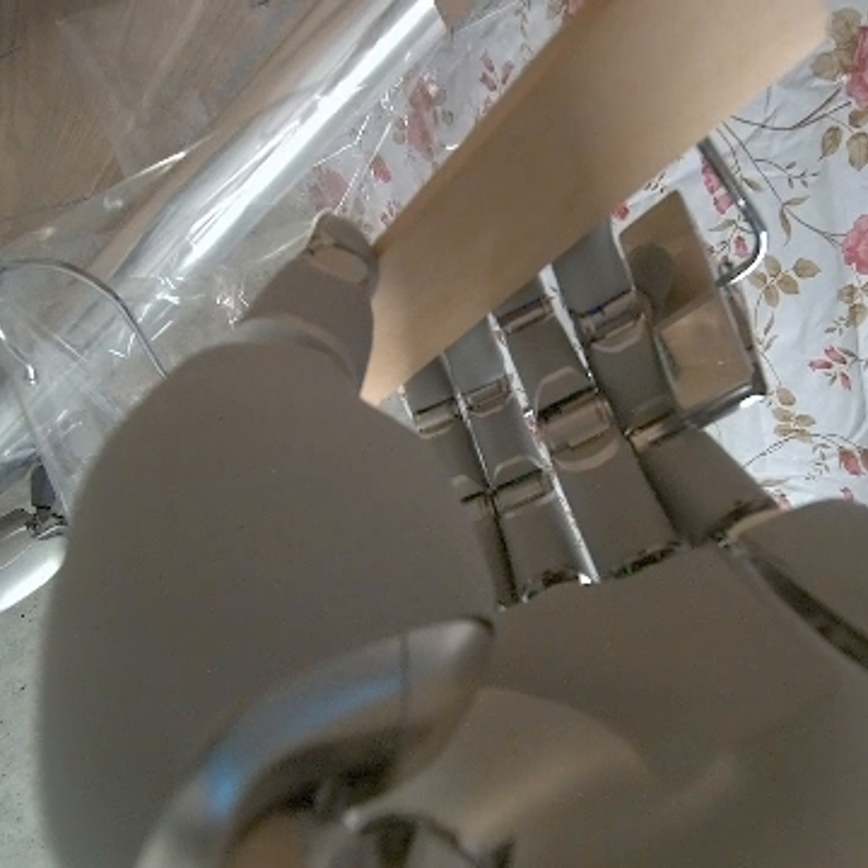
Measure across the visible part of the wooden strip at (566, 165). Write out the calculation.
Physical size: about 3.0 cm
Opposite edges: (507, 93), (608, 216)
Size in the image = sqrt((608 - 507)^2 + (216 - 93)^2) = 159 px
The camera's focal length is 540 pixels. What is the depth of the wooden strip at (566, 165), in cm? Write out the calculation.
Distance from the camera = focal length * physical size / size in the image = 540 * 3.0 / 159 = 10.2 cm
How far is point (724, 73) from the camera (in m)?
0.10
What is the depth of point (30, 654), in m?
0.79
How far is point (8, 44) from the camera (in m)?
0.33
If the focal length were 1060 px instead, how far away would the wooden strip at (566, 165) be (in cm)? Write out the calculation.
Distance from the camera = focal length * physical size / size in the image = 1060 * 3.0 / 159 = 20.0 cm
